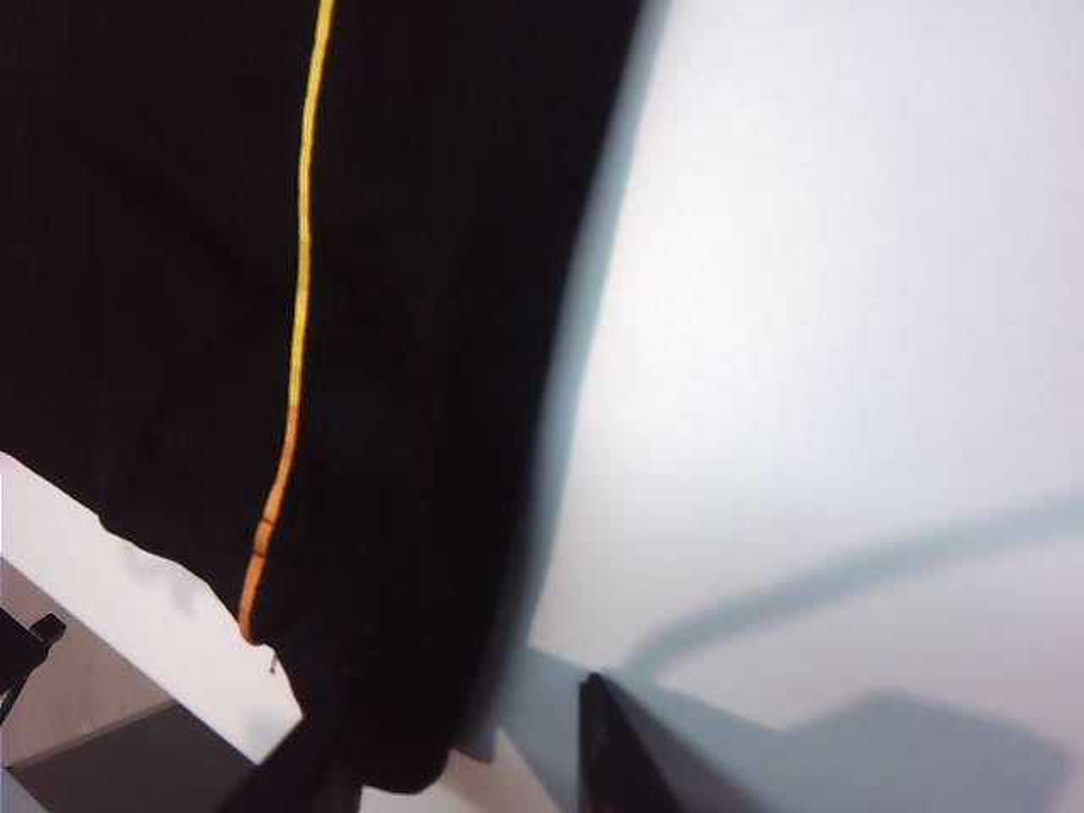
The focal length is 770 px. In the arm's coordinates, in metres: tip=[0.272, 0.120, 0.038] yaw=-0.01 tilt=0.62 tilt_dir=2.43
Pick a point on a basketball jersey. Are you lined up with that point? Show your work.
Basketball jersey: pixel (153, 254)
Where the gripper would land if lowered vertically: (542, 652)
Offset right in the picture ≈ -0.075 m
Offset up in the picture ≈ 0.055 m
Picture right, in the arm's axes = (cos(yaw), sin(yaw)) = (cos(-0.01), sin(-0.01)) = (1.000, -0.010)
Picture up, in the arm's axes = (-sin(yaw), cos(yaw)) = (0.010, 1.000)
Move = offset right × picture right + offset up × picture up = -0.075 × (1.000, -0.010) + 0.055 × (0.010, 1.000) = (-0.074, 0.056) m
Target = tip + move = (0.272, 0.120) + (-0.074, 0.056) = (0.198, 0.176) m
Distance to move = √((-0.074)² + 0.056²) = 0.093 m
Lined up (within 0.02 m)? 0.093 ≥ 0.02, so no
